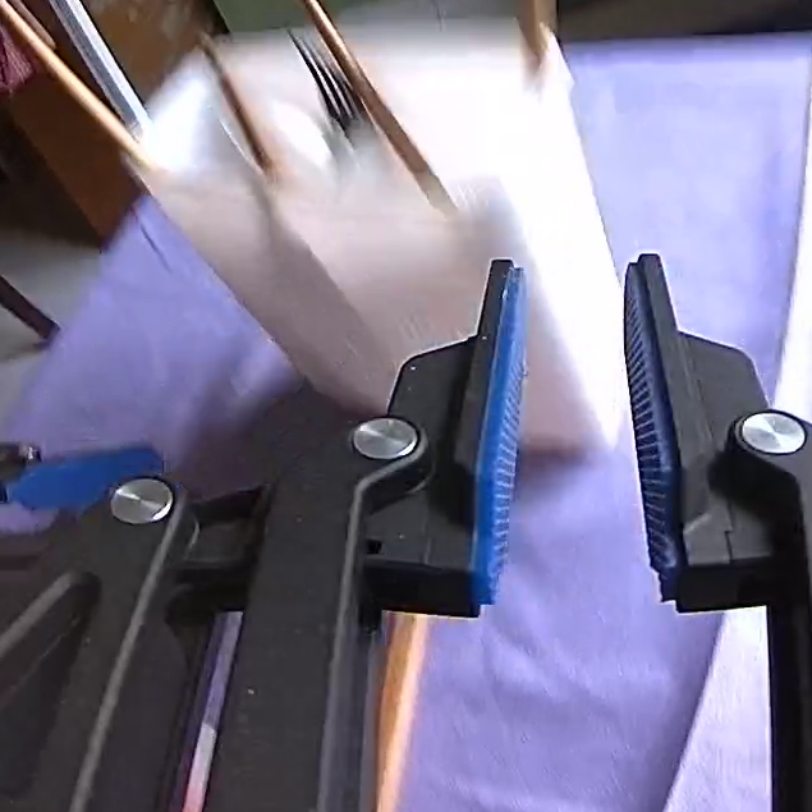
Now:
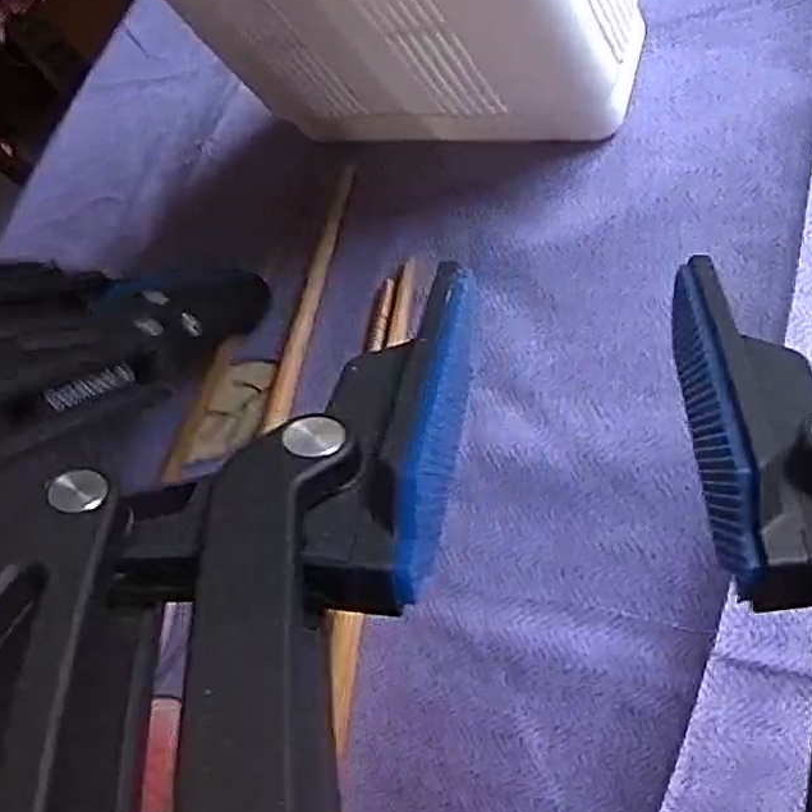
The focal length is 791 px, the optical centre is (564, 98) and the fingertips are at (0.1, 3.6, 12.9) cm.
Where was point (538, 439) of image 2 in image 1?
[540, 677]
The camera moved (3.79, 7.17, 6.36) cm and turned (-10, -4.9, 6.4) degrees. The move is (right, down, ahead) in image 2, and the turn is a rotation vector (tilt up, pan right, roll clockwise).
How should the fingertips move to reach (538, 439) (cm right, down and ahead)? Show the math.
Same point in image 1: (540, 677)
Lens distortion: too large to triangulate
Depth by eye ≈ 18.7 cm
Right of the camera ≈ -0.6 cm
Down from the camera ≈ 8.6 cm
From the fingertips = (right, down, depth) − fingertips = (-0.6, 8.6, 18.7) − (0.1, 3.6, 12.9) = (-0.7, 5.0, 5.8) cm
Is that point where the fingertips would close? no
